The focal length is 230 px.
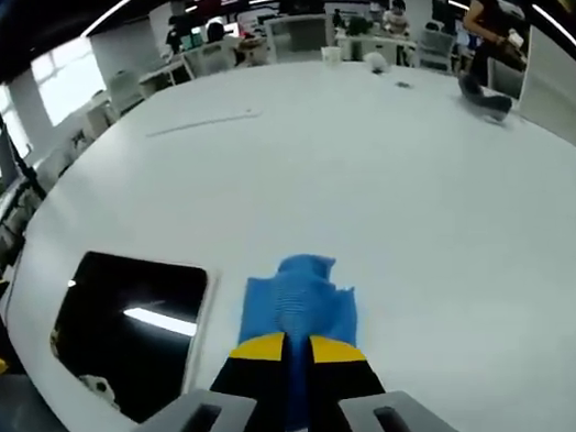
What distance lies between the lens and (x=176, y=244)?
0.748ft

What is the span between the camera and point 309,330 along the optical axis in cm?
10.5

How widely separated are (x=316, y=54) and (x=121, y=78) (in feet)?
10.71

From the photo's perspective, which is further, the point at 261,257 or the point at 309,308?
the point at 261,257

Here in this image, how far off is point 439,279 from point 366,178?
0.14 metres

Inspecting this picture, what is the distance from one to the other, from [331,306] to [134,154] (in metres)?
0.51

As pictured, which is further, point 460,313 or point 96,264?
point 96,264

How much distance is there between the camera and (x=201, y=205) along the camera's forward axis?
264 millimetres

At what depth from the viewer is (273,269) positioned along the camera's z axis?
195 millimetres

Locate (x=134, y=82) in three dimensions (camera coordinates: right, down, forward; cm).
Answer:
(-245.4, -220.7, 268.7)

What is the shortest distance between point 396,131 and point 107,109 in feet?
15.86

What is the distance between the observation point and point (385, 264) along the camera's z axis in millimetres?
184

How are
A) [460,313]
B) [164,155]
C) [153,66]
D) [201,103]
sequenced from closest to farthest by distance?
[460,313]
[164,155]
[201,103]
[153,66]

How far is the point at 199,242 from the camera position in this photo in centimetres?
22.6

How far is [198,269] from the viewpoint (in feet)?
0.64

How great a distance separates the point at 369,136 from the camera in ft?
1.08

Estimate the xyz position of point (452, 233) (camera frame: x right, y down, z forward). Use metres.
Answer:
(0.168, 0.015, 0.194)

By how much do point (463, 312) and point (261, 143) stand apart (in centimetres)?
33.7

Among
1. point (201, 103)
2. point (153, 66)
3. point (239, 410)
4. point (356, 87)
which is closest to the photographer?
point (239, 410)

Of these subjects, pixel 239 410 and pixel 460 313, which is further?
pixel 460 313

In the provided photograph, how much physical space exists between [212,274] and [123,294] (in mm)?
105

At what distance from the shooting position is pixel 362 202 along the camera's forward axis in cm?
23.5

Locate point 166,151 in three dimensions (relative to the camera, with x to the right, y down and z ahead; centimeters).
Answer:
(-23.1, -12.7, 38.9)
